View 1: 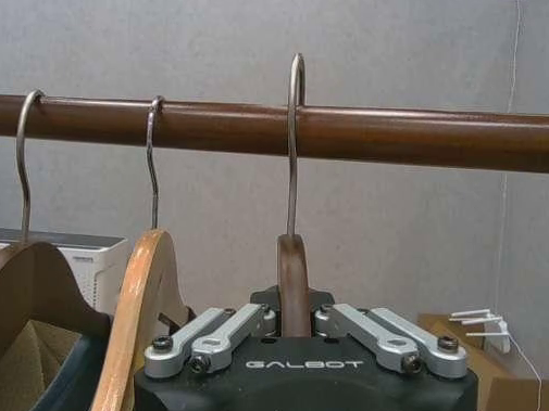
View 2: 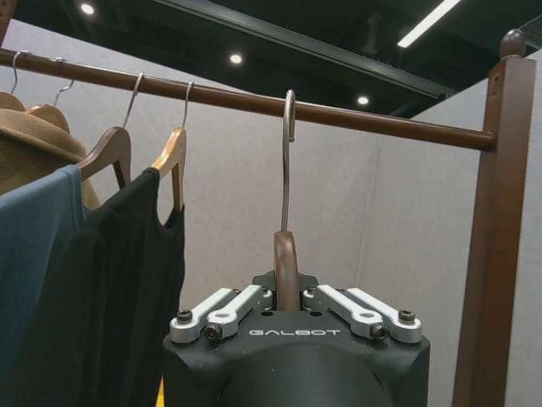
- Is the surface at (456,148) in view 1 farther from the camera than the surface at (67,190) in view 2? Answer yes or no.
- No.
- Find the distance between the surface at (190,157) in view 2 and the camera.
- 2034 mm.
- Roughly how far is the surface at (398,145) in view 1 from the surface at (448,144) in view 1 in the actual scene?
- 21 mm.
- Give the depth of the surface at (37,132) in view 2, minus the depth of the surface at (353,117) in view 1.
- 216 mm.
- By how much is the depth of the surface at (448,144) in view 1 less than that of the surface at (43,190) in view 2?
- 90 mm.
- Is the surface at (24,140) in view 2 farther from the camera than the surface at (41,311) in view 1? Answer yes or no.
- Yes.
